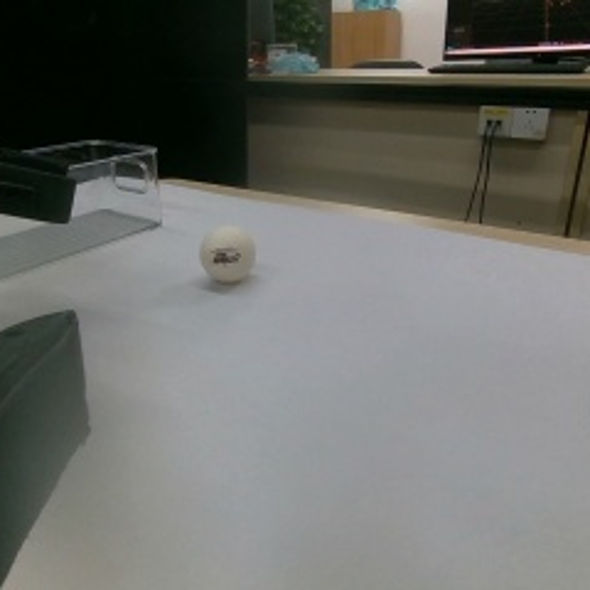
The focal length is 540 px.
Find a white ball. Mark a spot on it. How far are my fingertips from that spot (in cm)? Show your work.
Where the fingertips would meet: pixel (331, 325), depth ≈ 11.2 cm
White ball: pixel (227, 249), depth ≈ 36.6 cm
Ahead = object depth - fingertip depth = 36.6 - 11.2 = 25.4 cm
Right of the fingertips ≈ -5.1 cm
Down from the fingertips ≈ -3.7 cm
Straight-line distance = sqrt(ahead^2 + right^2 + down^2) = sqrt(25.4^2 + (-5.1)^2 + (-3.7)^2) = 26.2 cm
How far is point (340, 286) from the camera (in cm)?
37.7
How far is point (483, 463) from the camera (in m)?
0.216
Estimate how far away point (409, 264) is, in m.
0.410
